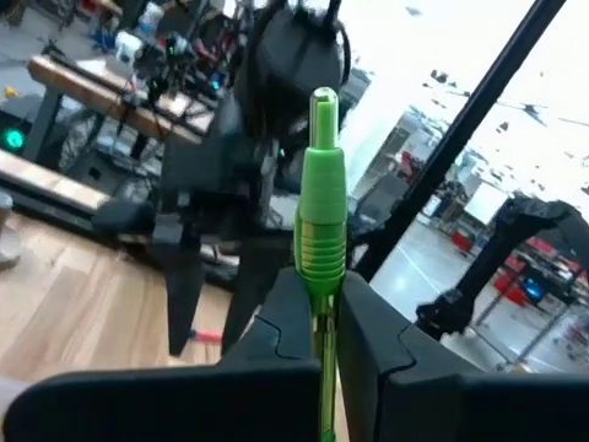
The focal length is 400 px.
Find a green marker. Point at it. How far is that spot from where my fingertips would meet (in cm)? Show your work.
Where the fingertips would meet: pixel (332, 294), depth ≈ 11.0 cm
Green marker: pixel (322, 210), depth ≈ 9.3 cm
Forward = object depth - fingertip depth = 9.3 - 11.0 = -1.7 cm
Right of the fingertips ≈ -0.4 cm
Down from the fingertips ≈ -2.2 cm
Straight-line distance = √(forward² + right² + down²) = √((-1.7)² + (-0.4)² + (-2.2)²) = 2.8 cm
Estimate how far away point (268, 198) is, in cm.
27.9
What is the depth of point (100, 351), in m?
0.465
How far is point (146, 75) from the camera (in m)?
1.826
